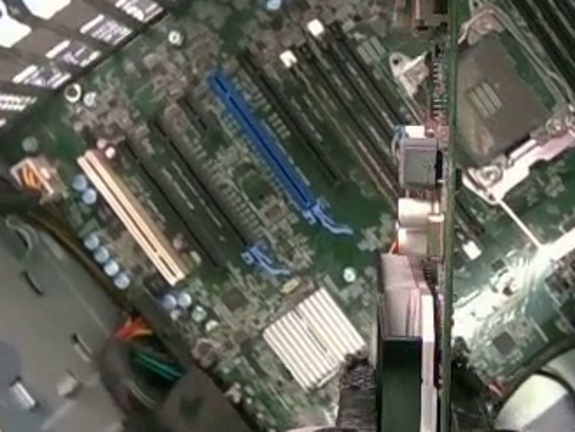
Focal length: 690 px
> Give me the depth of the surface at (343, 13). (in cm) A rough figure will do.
38
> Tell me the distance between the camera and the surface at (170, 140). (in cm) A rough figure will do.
39
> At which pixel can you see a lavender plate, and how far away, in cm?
can't see any lavender plate
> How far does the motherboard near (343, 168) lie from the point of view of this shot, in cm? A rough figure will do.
39
